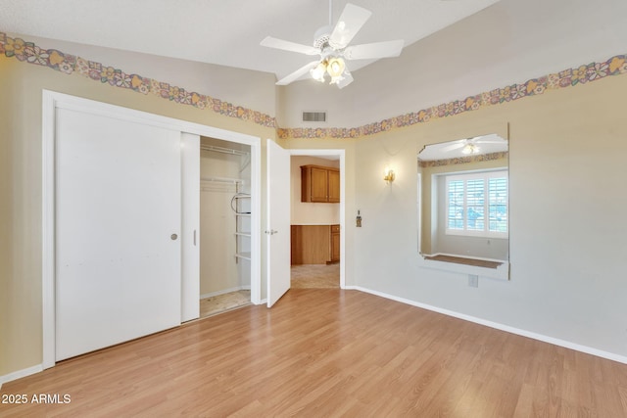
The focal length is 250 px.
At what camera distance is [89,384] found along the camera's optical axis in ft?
6.01

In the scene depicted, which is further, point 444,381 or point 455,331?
point 455,331

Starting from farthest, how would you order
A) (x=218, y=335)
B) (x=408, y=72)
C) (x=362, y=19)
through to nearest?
(x=408, y=72) > (x=218, y=335) > (x=362, y=19)

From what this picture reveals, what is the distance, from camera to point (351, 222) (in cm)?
402

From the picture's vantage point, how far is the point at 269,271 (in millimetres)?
3131

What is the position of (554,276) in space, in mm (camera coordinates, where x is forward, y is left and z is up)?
(2342, -2238, -627)

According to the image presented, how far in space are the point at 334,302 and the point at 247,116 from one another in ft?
8.90

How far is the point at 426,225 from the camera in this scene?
322 centimetres

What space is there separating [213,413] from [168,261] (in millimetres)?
1573

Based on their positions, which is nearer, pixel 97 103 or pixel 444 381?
pixel 444 381

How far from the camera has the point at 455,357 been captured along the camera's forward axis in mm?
2148

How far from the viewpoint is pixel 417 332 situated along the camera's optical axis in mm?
2600

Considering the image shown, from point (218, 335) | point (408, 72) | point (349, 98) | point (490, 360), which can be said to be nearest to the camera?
point (490, 360)

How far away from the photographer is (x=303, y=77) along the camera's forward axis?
3756mm

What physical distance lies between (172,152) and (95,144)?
2.03 feet

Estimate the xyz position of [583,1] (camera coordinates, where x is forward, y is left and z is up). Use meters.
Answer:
(2.19, -2.33, 1.80)

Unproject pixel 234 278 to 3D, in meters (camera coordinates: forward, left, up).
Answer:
(3.96, 1.24, -1.09)

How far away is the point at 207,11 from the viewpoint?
6.73 feet

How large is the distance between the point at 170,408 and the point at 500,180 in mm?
3461

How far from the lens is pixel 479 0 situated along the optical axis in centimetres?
256

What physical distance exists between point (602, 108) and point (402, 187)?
1.88 meters

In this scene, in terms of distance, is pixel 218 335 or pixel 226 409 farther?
pixel 218 335

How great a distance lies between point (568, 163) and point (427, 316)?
206 cm
